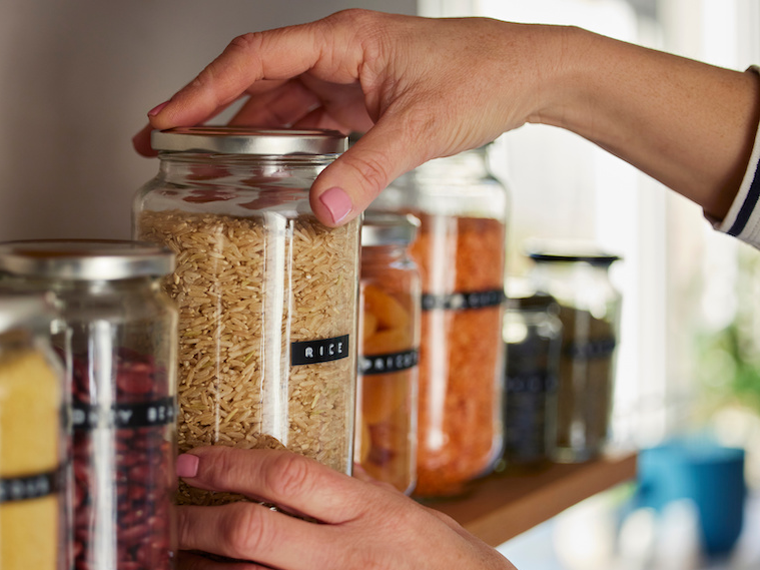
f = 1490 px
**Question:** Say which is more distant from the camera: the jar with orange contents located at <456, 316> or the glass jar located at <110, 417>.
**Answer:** It would be the jar with orange contents.

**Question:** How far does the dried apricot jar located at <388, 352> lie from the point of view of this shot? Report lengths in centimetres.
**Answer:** It's 68.6 centimetres away.

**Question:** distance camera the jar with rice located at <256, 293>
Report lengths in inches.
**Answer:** Close to 23.1 inches.

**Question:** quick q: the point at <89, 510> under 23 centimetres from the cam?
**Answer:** No.

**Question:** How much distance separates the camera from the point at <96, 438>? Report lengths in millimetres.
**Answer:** That's 533 millimetres.

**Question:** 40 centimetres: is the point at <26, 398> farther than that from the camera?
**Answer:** Yes.

